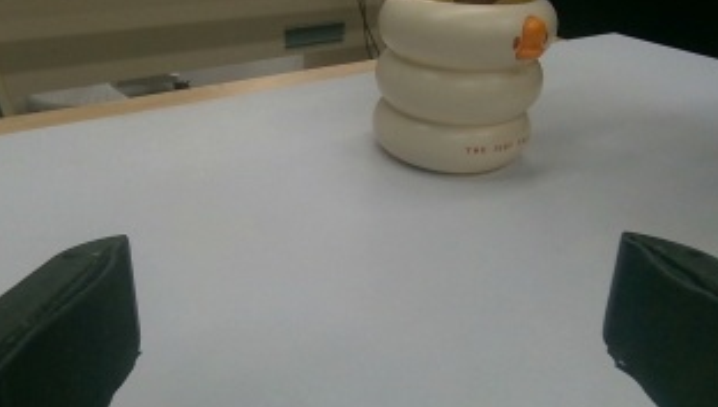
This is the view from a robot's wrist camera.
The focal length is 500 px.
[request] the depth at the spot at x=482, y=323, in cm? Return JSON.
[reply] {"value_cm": 21.1}
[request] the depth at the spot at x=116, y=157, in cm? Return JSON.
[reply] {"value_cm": 31.8}
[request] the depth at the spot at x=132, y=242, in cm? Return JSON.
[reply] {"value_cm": 24.3}
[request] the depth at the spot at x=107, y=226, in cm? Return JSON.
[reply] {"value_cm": 25.3}
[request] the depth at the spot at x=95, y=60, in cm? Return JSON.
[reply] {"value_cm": 126.2}
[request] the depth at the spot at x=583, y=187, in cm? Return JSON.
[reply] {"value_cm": 31.4}
